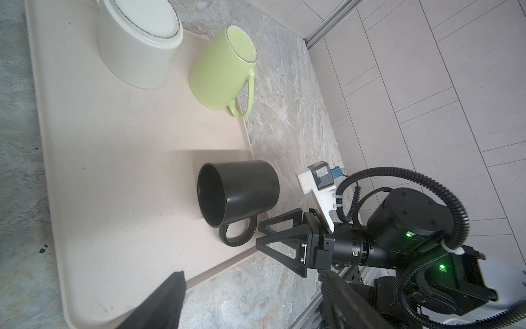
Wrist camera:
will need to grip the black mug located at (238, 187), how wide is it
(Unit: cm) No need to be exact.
~12 cm

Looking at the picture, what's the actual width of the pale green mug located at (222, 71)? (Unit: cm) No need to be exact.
~9 cm

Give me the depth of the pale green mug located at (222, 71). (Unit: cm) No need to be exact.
~27 cm

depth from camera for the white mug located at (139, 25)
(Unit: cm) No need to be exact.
~20 cm

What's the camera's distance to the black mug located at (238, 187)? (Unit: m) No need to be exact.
~0.23 m

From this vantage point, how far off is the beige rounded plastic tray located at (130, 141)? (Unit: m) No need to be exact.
~0.24 m

